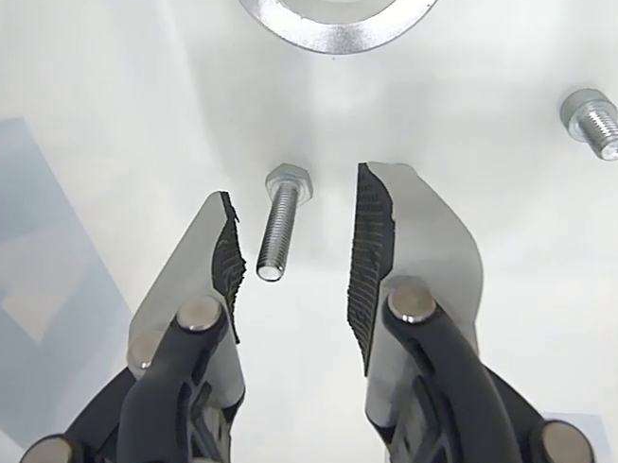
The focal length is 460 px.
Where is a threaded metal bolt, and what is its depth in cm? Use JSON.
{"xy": [589, 117], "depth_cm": 11.0}
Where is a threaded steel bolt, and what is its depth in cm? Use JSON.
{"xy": [291, 187], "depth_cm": 14.1}
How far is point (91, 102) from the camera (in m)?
0.138
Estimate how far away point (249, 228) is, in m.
0.165
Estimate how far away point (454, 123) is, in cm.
12.7
